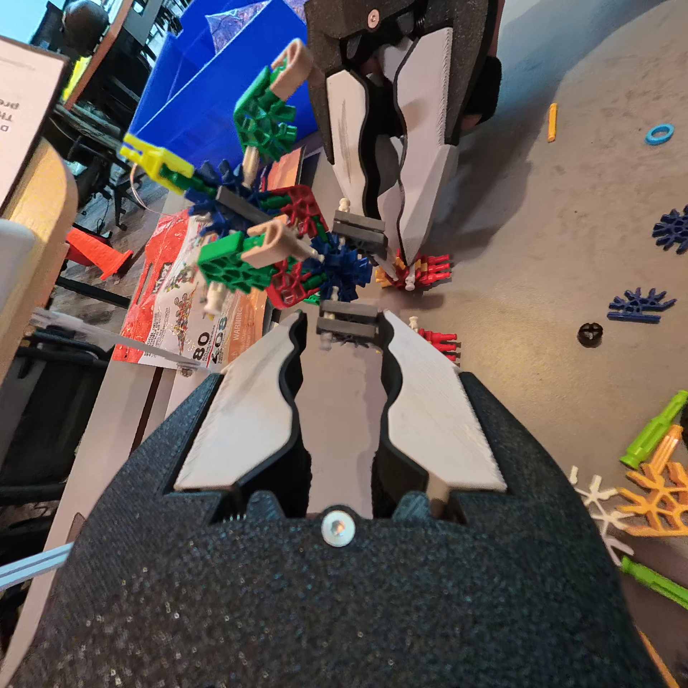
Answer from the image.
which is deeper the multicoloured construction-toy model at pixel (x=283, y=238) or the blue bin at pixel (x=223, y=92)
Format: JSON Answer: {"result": "blue bin"}
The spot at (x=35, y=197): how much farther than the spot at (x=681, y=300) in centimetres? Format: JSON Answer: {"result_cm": 2.4}
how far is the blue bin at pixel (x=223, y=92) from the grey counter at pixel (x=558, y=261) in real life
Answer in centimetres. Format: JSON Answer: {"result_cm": 33.3}
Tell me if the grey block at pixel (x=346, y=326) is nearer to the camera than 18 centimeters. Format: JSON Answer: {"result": true}
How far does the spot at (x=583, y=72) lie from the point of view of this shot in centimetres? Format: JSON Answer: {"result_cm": 17.8}
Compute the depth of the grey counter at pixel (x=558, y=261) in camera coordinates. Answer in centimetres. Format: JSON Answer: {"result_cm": 15.7}
